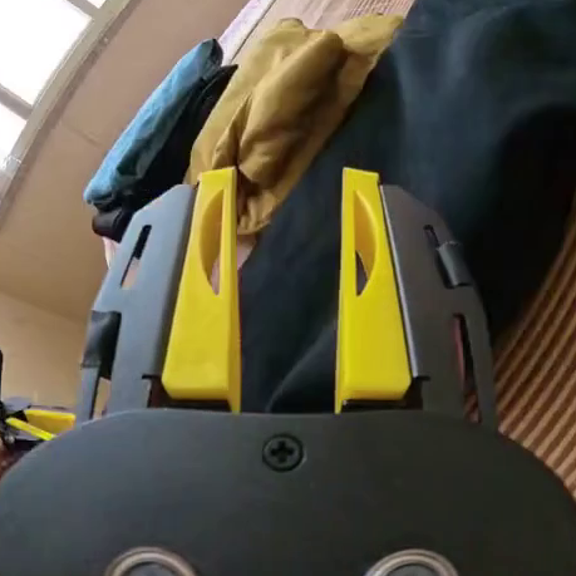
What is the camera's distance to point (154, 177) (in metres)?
0.410

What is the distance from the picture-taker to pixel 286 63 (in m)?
0.235

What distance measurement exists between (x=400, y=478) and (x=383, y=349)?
2.8 centimetres

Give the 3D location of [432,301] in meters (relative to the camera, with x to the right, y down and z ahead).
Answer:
(0.033, 0.004, 0.078)

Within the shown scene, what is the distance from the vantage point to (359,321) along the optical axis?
0.076 m

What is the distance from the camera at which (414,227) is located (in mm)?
91

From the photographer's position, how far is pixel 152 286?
80 mm

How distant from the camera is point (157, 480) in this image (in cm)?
5.1

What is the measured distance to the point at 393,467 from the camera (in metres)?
0.052

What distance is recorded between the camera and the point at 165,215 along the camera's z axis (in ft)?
0.305

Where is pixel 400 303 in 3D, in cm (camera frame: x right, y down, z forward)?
(2.6, 0.4, 7.9)

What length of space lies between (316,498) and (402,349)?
0.035 meters

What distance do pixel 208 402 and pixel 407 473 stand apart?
3.8 cm

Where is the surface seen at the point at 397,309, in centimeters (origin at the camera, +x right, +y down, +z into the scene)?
(2.4, 0.5, 7.8)

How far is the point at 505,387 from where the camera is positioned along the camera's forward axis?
6.26 inches
